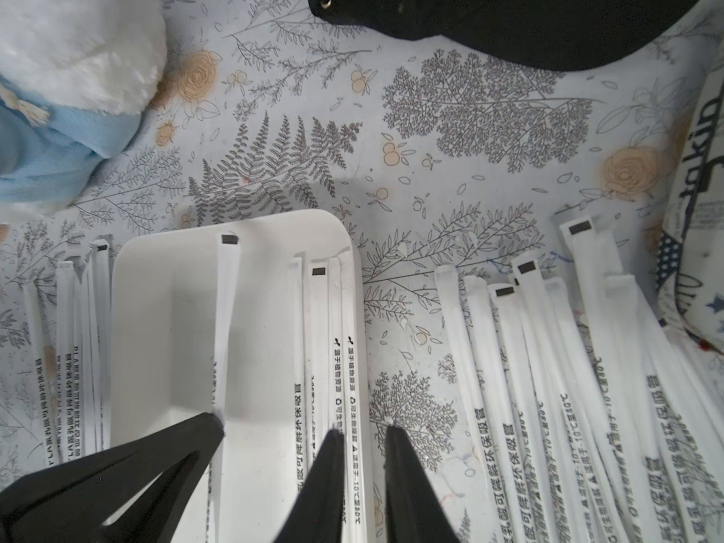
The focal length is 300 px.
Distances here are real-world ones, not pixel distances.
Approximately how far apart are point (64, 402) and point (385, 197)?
338 millimetres

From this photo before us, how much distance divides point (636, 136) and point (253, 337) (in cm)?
27.2

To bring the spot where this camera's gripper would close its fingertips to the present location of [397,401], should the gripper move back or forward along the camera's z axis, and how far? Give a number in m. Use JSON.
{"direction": "forward", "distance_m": 0.105}

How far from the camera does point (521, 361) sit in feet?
0.588

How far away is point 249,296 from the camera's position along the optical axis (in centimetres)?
23.3

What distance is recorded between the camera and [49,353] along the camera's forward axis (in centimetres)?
29.8

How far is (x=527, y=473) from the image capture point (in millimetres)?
177

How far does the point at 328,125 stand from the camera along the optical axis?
228 millimetres

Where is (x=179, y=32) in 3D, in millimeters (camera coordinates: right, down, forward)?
(-165, -202, 276)

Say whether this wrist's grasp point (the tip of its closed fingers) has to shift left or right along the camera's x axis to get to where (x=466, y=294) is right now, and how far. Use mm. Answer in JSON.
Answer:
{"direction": "right", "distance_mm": 64}

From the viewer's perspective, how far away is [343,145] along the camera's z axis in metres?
0.224

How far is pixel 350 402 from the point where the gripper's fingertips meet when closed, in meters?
0.109

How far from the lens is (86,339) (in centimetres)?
27.8

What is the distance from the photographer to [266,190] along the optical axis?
0.240 metres

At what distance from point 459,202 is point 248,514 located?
251 millimetres

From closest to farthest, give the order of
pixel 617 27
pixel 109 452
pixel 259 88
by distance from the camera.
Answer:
pixel 109 452 → pixel 617 27 → pixel 259 88

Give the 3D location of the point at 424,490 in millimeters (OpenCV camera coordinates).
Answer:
(14, 46, 68)

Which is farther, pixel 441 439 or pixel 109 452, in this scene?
pixel 441 439

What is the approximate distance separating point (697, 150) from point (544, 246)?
7.8cm

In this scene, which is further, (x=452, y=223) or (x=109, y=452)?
(x=452, y=223)

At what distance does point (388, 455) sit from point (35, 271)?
412 mm

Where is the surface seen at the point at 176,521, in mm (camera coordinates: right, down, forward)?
(-95, 120, 157)

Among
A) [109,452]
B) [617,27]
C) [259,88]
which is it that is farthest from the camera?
[259,88]

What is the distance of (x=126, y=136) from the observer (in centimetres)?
26.4

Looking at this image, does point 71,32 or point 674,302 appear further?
point 71,32

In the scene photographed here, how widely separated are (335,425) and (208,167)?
0.216m

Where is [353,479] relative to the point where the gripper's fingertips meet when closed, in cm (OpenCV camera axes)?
(-0.7, 7.4, 10.1)
